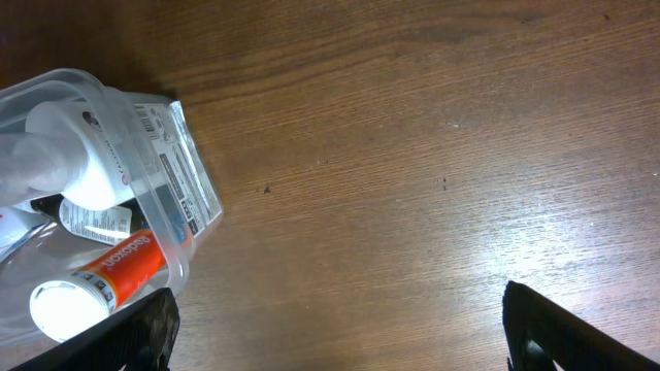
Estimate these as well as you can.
distant one of point [131, 275], point [466, 306]:
Point [466, 306]
distant one of point [570, 114], point [81, 283]:
Point [570, 114]
distant one of point [286, 191], point [99, 275]:
Point [286, 191]
point [96, 109] observed depth:
16.3 cm
point [81, 283] ↔ point [286, 191] distance:
15.2 cm
